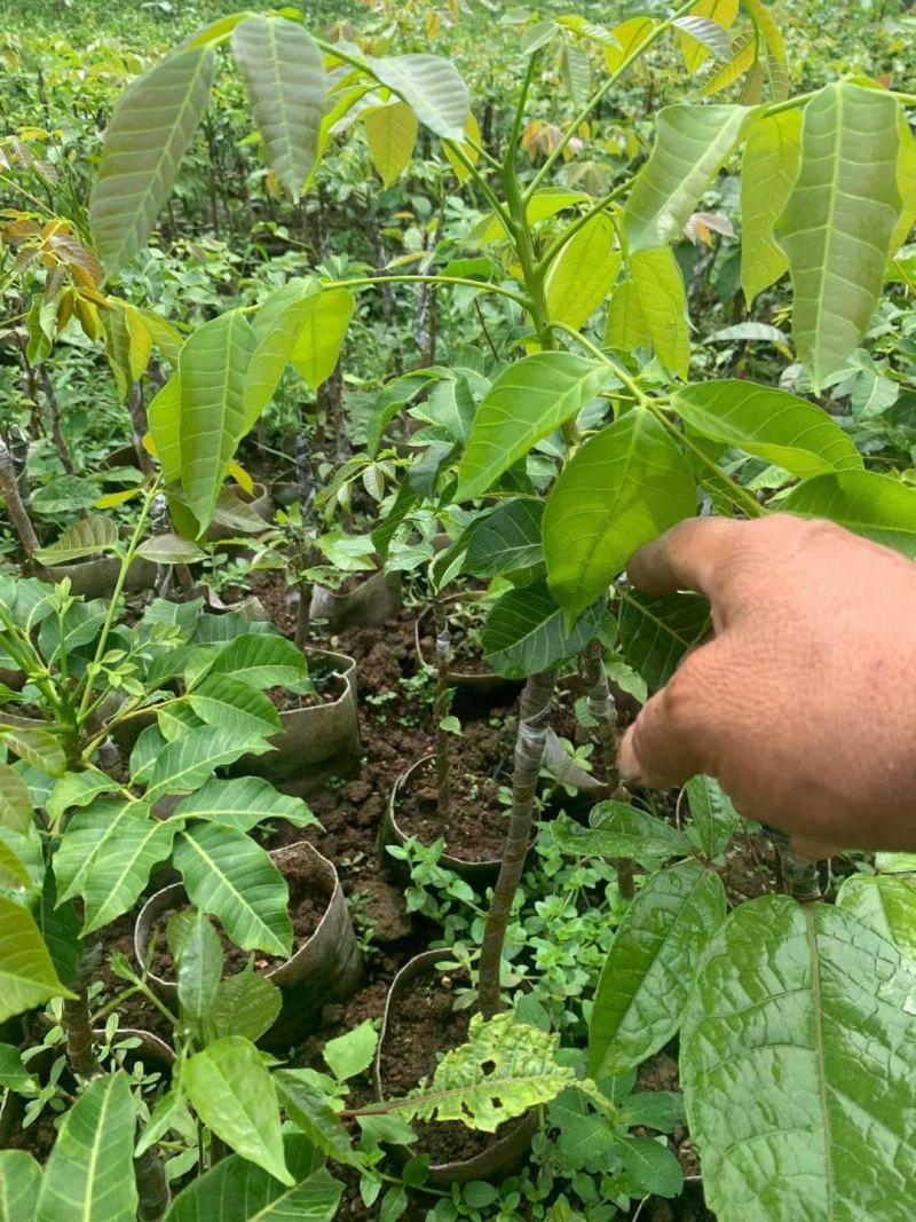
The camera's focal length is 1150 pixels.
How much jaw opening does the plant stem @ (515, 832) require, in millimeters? 15 mm
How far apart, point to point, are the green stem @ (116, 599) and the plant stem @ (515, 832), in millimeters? 314 mm
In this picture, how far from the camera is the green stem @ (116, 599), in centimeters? 78.9 cm
